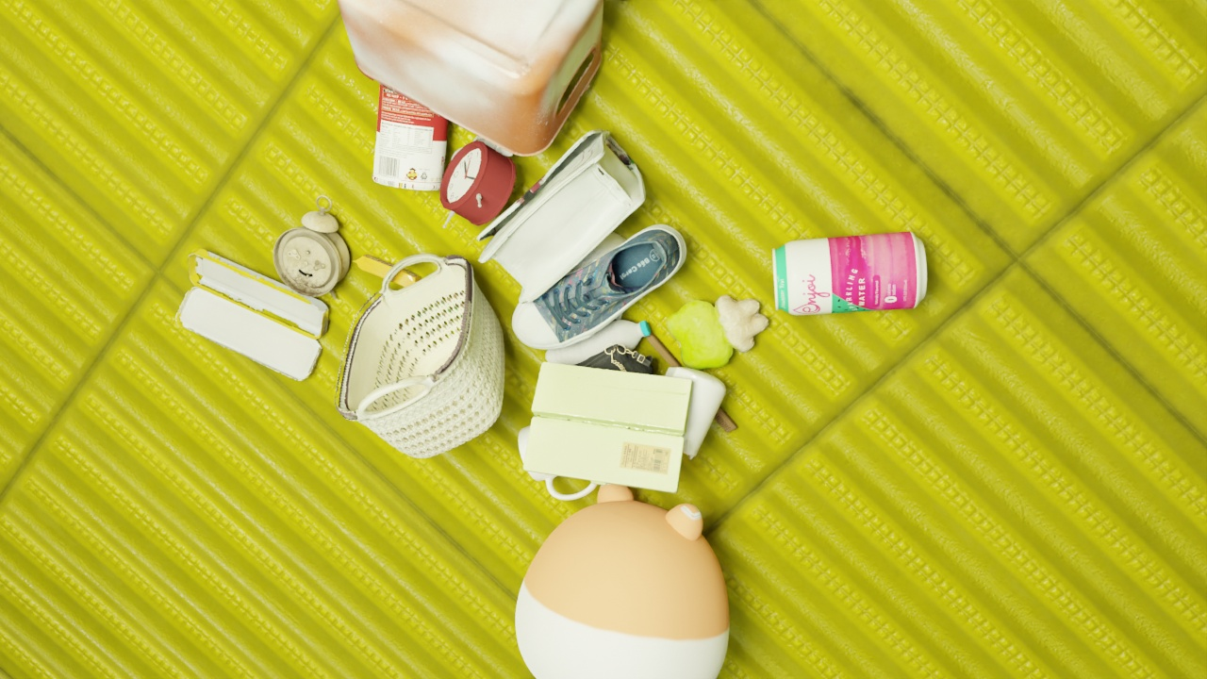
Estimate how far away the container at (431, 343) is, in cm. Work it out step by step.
Edge pixels: (422, 253), (422, 458)
Real size ≈ 24.8 cm
Apparent size = 458 - 253 = 205 px
Focal length ≈ 870 px
Distance from the camera = focal length × real size / apparent size = 870 × 24.8 / 205 = 105.2 cm
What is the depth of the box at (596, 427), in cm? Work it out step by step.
Edge pixels: (530, 420), (684, 440)
Real size ≈ 18.2 cm
Apparent size = √((684 - 530)² + (440 - 420)²) = 155 px
Distance from the camera = focal length × real size / apparent size = 870 × 18.2 / 155 = 102.2 cm
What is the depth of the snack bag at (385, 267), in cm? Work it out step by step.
Edge pixels: (357, 258), (415, 282)
Real size ≈ 8.3 cm
Apparent size = √((415 - 357)² + (282 - 258)²) = 63 px
Distance from the camera = focal length × real size / apparent size = 870 × 8.3 / 63 = 114.6 cm
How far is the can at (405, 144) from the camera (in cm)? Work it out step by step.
Edge pixels: (405, 96), (405, 189)
Real size ≈ 11.4 cm
Apparent size = 189 - 96 = 93 px
Distance from the camera = focal length × real size / apparent size = 870 × 11.4 / 93 = 106.6 cm
